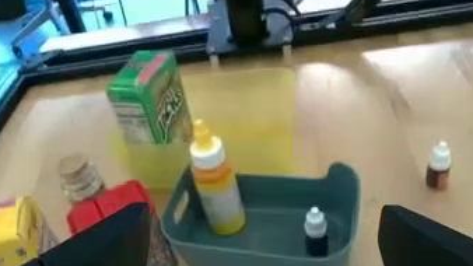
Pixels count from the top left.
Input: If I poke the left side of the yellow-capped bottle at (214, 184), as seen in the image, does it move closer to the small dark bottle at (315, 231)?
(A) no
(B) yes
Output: (B) yes
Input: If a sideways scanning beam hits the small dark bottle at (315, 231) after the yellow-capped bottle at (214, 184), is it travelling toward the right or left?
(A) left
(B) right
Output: (B) right
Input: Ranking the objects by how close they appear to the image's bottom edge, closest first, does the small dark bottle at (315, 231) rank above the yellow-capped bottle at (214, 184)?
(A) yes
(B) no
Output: (A) yes
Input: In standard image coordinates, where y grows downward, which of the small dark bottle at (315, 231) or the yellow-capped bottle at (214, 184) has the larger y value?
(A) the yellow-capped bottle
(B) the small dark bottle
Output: (B) the small dark bottle
